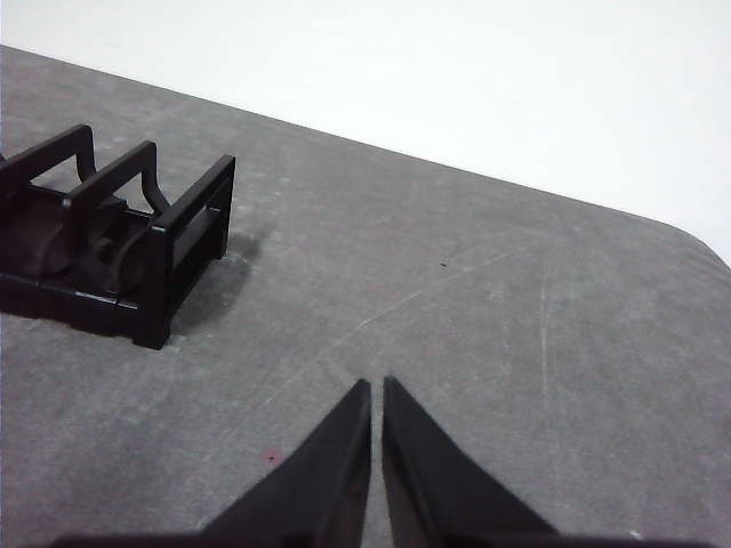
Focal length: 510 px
extra depth of the spot at x=578, y=93 over the spot at x=611, y=319 - 195 millimetres
the spot at x=338, y=370/the spot at x=350, y=55 closer to camera - The spot at x=338, y=370
front-most of the spot at x=392, y=399, the spot at x=366, y=378 - The spot at x=392, y=399
